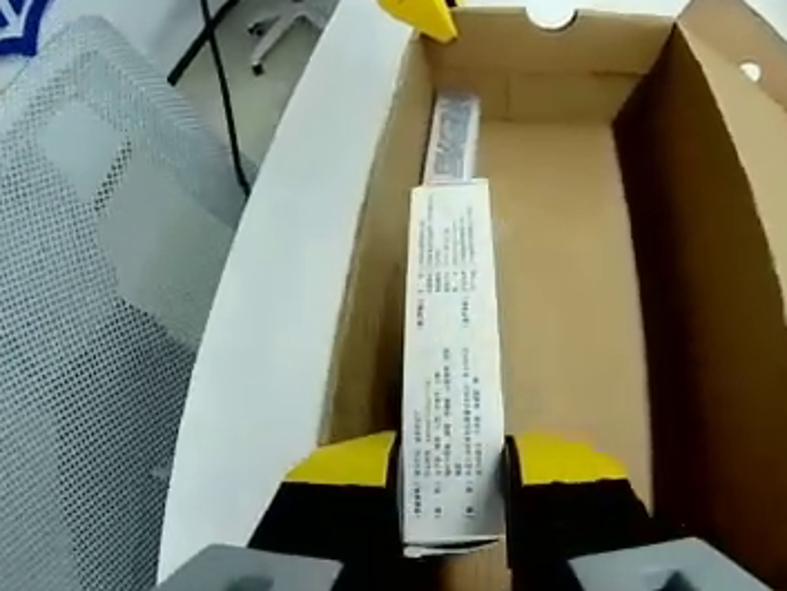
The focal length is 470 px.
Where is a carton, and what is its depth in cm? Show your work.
Location: (453, 364)
Opposite edges: (404, 366), (500, 366)
Span in pixels = 500 − 404 = 96 px
True span ≈ 2.5 cm
Depth = focal length × true span ÷ span in pixels = 470 × 2.5 ÷ 96 = 12.2 cm
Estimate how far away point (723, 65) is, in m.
0.236
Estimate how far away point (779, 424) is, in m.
0.126
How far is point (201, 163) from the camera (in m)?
0.284
